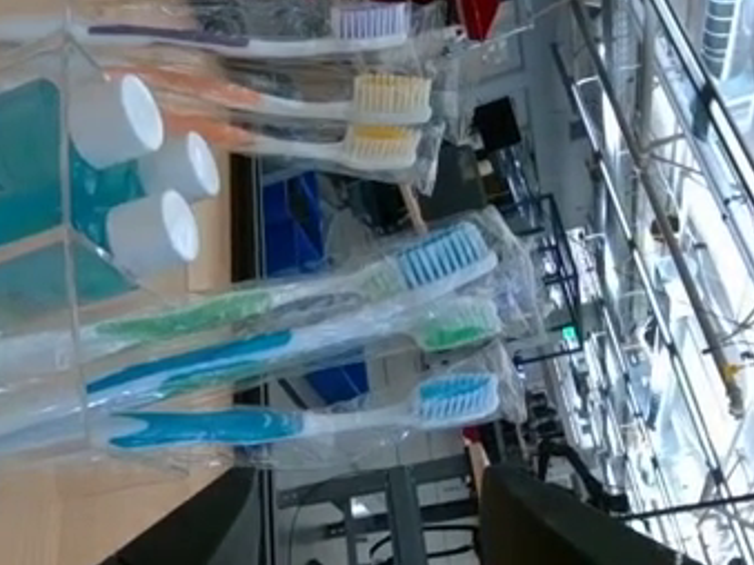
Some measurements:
[INFO] spatial distance the white cap at column 154, row 243 to the toothbrush at column 32, row 425: 6.2cm
[INFO] the white cap at column 154, row 243 breadth: 2.7cm
[INFO] depth at the white cap at column 154, row 243: 21.0cm
